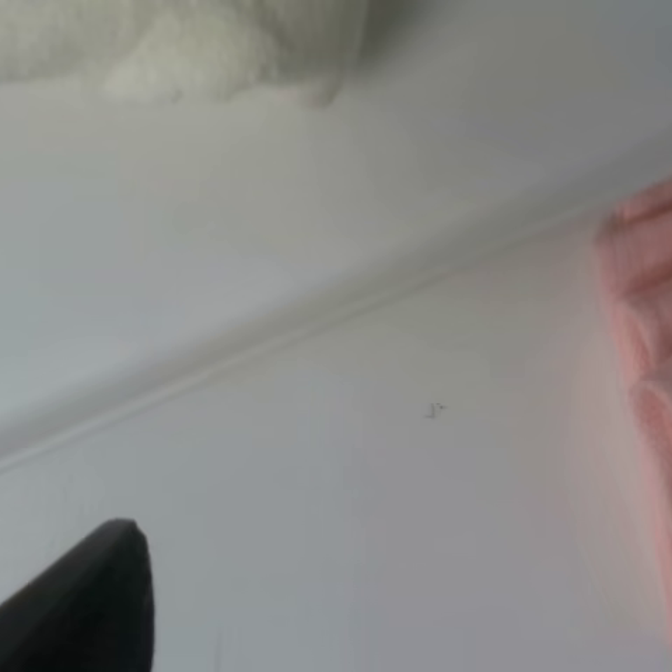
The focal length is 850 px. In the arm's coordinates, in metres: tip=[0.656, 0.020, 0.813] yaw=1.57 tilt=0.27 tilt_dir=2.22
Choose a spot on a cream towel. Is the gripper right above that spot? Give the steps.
Cream towel: at (150, 48)
Where the gripper would land: (337, 393)
Offset right in the picture ≈ -0.033 m
Offset up in the picture ≈ 0.070 m
Picture right, in the arm's axes = (cos(yaw), sin(yaw)) = (cos(1.57), sin(1.57)) = (0.001, 1.000)
Picture up, in the arm's axes = (-sin(yaw), cos(yaw)) = (-1.000, 0.001)
Move = offset right · picture right + offset up · picture up = -0.033 · (0.001, 1.000) + 0.070 · (-1.000, 0.001) = (-0.070, -0.033) m
Goal = tip + move = (0.656, 0.020) + (-0.070, -0.033) = (0.586, -0.013) m
Length of the move = √((-0.070)² + (-0.033)²) = 0.077 m
Lined up (within 0.02 m)? 0.077 ≥ 0.02, so no
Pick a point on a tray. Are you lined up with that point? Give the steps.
Tray: at (287, 198)
Where the gripper would land: (337, 393)
Offset right in the picture ≈ -0.010 m
Offset up in the picture ≈ 0.045 m
Picture right, in the arm's axes = (cos(yaw), sin(yaw)) = (cos(1.57), sin(1.57)) = (0.001, 1.000)
Picture up, in the arm's axes = (-sin(yaw), cos(yaw)) = (-1.000, 0.001)
Move = offset right · picture right + offset up · picture up = -0.010 · (0.001, 1.000) + 0.045 · (-1.000, 0.001) = (-0.045, -0.010) m
Goal = tip + move = (0.656, 0.020) + (-0.045, -0.010) = (0.611, 0.010) m
Length of the move = √((-0.045)² + (-0.010)²) = 0.046 m
Lined up (within 0.02 m)? 0.046 ≥ 0.02, so no
